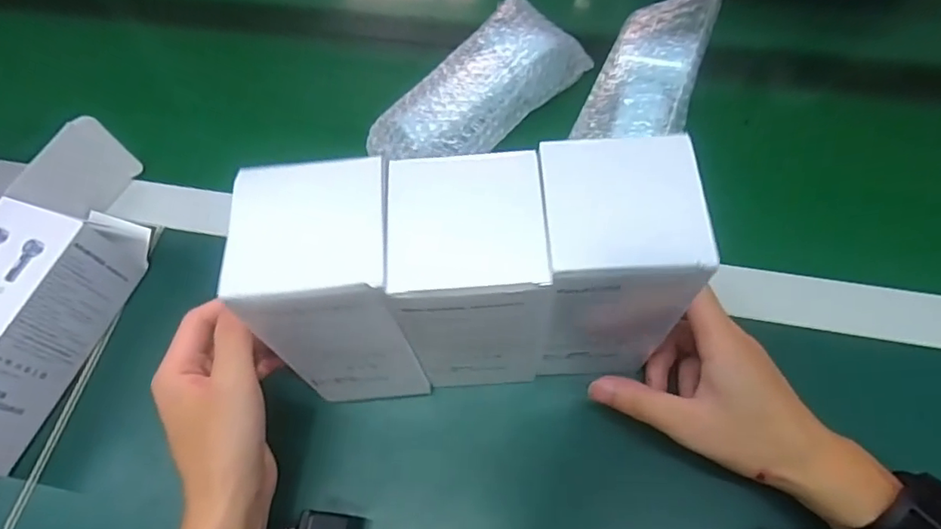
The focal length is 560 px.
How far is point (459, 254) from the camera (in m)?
0.280
